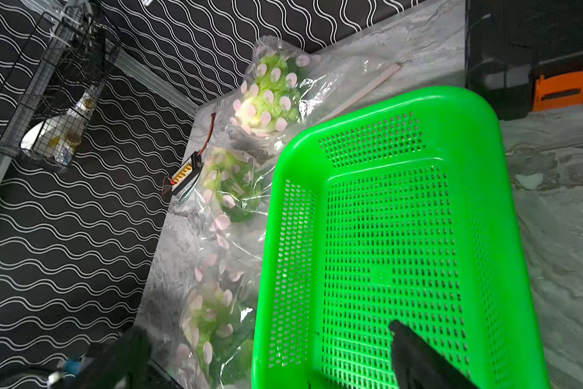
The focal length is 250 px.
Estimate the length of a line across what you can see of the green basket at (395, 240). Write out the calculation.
Actual span: about 27.4 cm
Opposite edges: (264, 258), (523, 256)
Span in the image = sqrt((523 - 264)^2 + (258 - 256)^2) = 259 px
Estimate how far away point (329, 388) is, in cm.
33.7
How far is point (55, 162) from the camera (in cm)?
53.3
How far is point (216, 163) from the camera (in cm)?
51.5
